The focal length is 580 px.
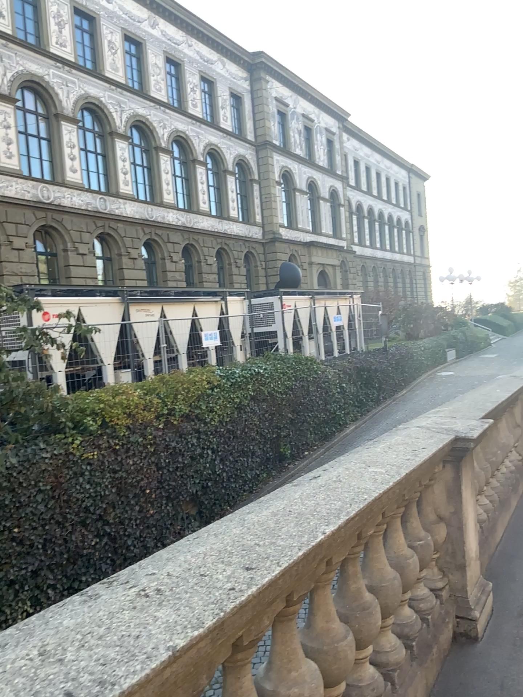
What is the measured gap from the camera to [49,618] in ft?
3.36

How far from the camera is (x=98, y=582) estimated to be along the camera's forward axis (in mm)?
1154

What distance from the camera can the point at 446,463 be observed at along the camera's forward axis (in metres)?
2.91

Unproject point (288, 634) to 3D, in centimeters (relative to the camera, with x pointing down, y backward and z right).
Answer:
(82, -161, 8)

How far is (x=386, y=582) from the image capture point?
7.43ft

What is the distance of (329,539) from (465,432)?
5.25 feet

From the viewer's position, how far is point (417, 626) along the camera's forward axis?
248 cm

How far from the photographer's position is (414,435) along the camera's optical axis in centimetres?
271

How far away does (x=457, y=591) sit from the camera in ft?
9.75

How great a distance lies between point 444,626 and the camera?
2656mm

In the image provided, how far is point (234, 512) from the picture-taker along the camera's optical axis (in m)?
1.62

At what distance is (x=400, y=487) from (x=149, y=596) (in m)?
1.61

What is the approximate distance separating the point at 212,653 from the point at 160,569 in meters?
0.20

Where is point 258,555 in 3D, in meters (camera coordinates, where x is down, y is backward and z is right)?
(0.49, -1.34, 0.00)

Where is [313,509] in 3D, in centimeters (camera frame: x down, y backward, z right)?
(48, -165, 15)
